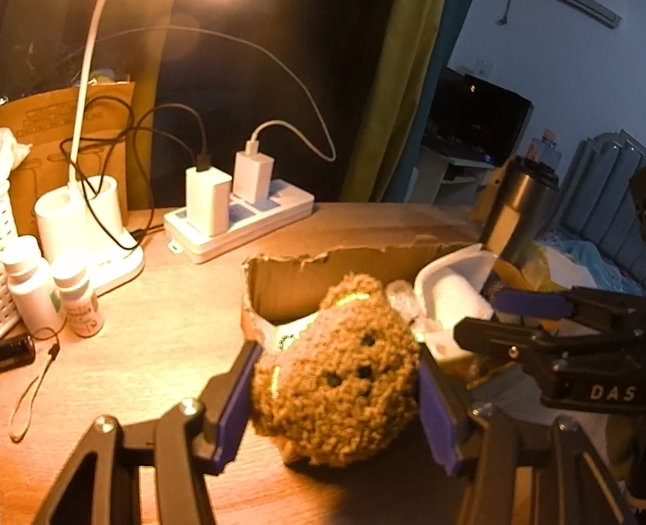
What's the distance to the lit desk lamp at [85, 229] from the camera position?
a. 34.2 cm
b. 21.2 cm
b
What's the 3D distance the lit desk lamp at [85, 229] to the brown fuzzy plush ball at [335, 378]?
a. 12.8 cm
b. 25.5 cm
b
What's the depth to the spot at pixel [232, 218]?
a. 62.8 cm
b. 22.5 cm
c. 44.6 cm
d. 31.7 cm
d
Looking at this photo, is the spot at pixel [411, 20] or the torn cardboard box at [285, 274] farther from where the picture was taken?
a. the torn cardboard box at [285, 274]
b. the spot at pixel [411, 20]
b
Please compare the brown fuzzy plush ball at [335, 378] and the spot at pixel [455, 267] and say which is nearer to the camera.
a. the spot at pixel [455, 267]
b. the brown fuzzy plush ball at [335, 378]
b
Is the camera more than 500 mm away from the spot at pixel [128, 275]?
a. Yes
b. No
b
